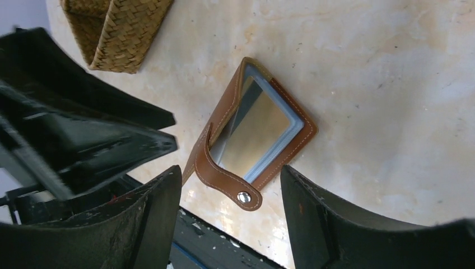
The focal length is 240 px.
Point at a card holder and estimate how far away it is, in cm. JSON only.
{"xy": [259, 129], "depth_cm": 20.5}
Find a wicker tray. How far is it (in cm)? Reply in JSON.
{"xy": [114, 24], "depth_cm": 24.0}
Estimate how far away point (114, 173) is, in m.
0.18
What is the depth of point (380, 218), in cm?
7.5
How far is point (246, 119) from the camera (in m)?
0.21
